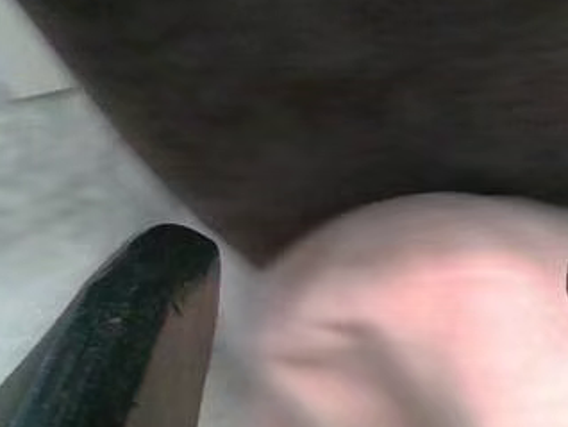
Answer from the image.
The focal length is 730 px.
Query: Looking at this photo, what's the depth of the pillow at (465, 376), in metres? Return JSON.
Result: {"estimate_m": 0.177}
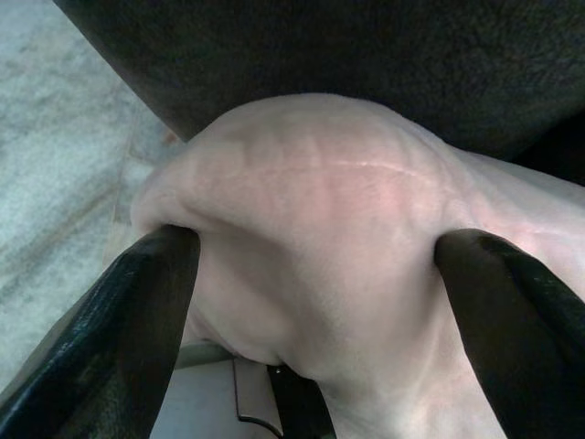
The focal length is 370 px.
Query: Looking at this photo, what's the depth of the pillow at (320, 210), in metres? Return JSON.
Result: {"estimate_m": 0.081}
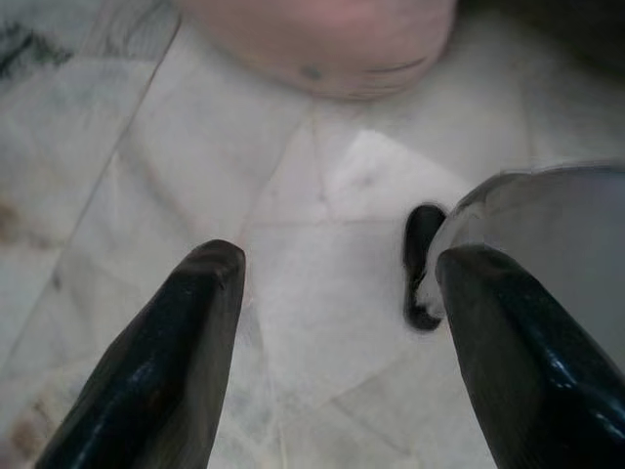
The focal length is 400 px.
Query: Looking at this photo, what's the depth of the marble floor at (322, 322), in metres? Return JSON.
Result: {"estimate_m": 0.614}
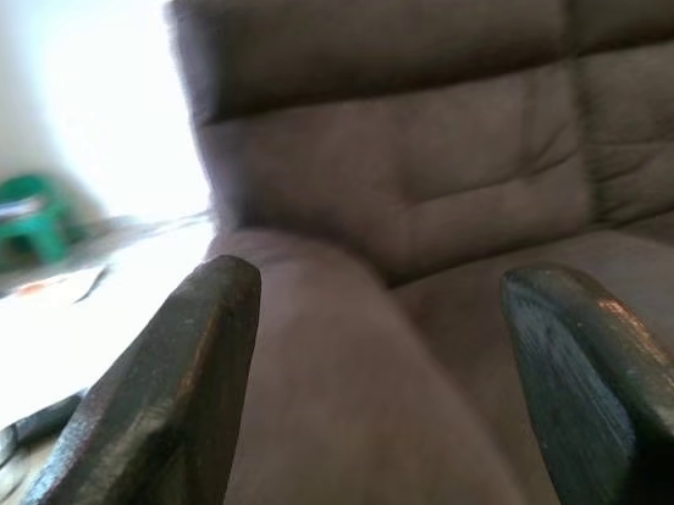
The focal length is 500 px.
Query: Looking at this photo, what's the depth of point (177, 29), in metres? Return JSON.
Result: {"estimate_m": 0.829}
